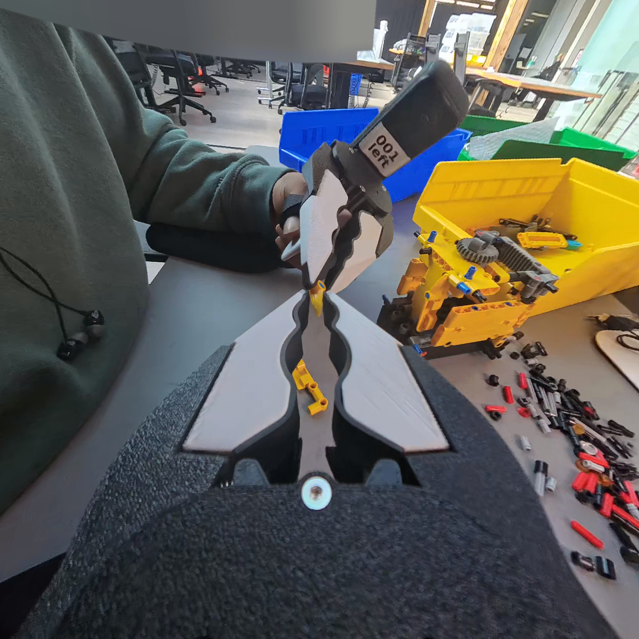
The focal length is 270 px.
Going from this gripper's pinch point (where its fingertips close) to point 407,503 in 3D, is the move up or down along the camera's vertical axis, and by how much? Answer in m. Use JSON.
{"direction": "down", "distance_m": 0.049}

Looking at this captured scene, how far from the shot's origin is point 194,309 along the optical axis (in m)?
0.273

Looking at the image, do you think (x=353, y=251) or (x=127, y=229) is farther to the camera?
(x=127, y=229)

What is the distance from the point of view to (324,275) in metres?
0.161

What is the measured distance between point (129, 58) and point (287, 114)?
331.8cm

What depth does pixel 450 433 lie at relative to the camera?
0.219 ft

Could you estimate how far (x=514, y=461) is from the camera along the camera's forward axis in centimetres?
6.1

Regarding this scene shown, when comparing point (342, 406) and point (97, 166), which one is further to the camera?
point (97, 166)

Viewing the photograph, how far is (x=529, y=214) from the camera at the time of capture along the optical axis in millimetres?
475

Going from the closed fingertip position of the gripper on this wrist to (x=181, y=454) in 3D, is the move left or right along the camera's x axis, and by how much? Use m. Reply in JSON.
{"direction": "left", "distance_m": 0.032}

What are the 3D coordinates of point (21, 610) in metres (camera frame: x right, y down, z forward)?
(-0.129, 0.126, 0.116)

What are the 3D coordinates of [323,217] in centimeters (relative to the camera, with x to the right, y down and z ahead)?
(0.3, -6.6, 17.3)

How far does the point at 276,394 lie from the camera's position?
3.02 inches

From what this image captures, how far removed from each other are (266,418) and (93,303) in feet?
0.690

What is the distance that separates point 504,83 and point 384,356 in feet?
12.231

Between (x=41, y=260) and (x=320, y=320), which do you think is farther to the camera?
(x=320, y=320)

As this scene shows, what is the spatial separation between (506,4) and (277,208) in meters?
7.452

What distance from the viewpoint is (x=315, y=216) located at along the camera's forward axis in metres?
0.171

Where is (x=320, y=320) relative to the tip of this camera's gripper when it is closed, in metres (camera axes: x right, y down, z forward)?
(0.001, 0.016, 0.125)

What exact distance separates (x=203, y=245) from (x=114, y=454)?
0.229 m

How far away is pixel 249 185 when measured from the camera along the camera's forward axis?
0.279 m

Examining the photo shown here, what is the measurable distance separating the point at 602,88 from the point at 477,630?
6307 mm

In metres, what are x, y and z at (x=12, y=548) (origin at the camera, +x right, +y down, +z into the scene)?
(-0.163, 0.122, 0.143)

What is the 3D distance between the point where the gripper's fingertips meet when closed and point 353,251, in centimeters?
4.9

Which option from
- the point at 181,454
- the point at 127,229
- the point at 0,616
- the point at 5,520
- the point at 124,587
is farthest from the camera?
the point at 127,229

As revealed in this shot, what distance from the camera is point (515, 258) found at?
0.223 meters

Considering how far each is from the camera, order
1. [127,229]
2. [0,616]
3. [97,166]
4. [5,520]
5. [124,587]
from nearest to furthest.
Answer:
[124,587]
[0,616]
[5,520]
[97,166]
[127,229]
